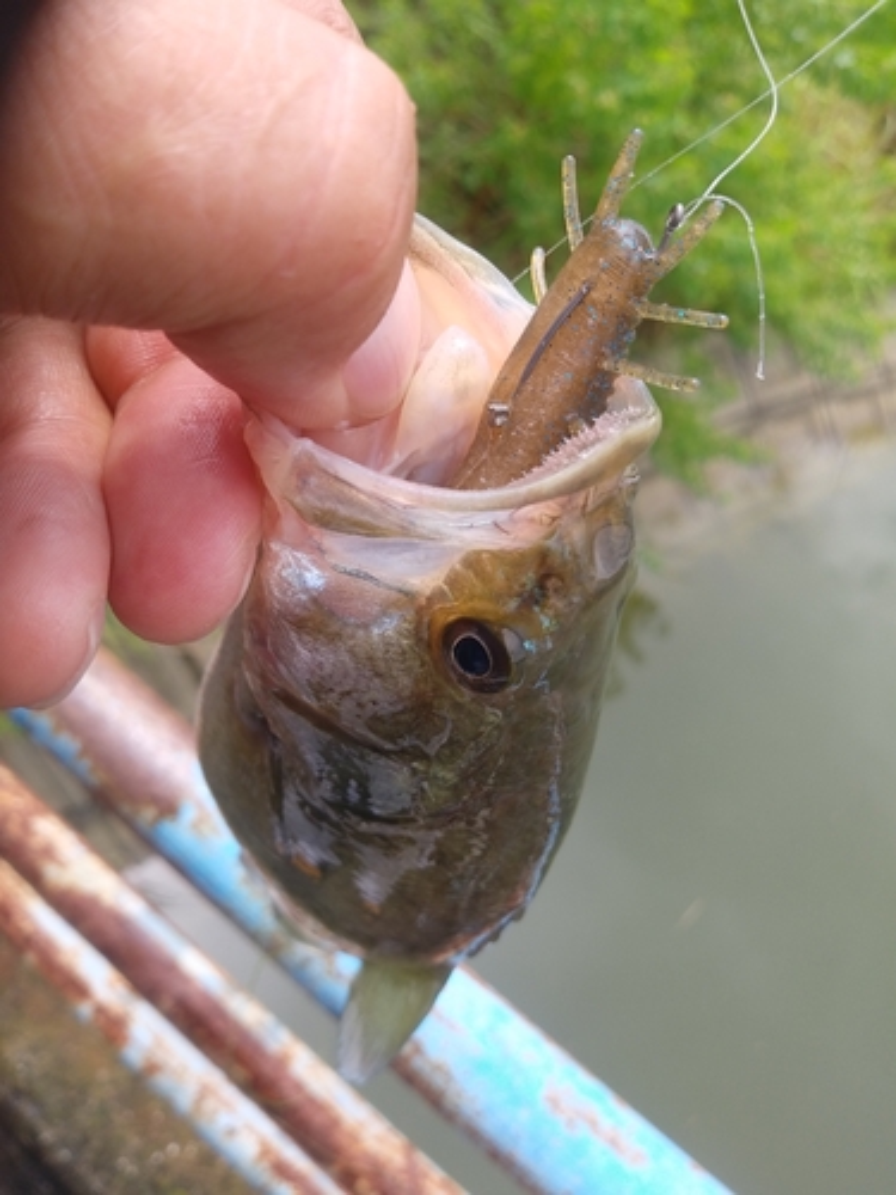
Prompt: Checking: how far is the brown lure near [581, 331] from my camera right now? Report lengths in cm.
Response: 17 centimeters.

